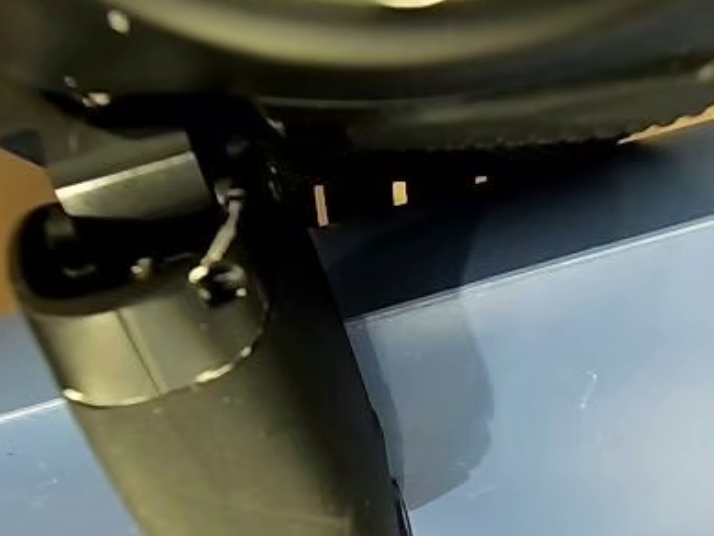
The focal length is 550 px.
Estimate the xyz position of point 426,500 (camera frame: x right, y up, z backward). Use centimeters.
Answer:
(1.5, -5.0, -11.4)

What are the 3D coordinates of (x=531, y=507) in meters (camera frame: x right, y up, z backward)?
(0.038, -0.053, -0.116)

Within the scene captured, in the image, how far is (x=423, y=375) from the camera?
99 mm

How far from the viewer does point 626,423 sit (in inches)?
4.05

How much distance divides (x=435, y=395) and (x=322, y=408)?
0.123 ft

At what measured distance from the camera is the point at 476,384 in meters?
0.101

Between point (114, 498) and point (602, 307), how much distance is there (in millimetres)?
108

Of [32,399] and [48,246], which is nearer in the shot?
[48,246]

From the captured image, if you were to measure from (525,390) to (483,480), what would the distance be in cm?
2.5

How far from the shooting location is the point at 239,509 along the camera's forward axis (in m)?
0.067

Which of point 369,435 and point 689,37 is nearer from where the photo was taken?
point 689,37

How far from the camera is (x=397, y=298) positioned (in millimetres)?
94

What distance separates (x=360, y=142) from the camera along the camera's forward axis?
6.8cm

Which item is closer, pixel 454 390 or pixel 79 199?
pixel 79 199

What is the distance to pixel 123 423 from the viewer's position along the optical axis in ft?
0.201

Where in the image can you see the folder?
(707, 421)

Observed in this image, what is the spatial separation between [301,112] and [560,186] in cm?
5.5

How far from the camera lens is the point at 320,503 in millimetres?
69
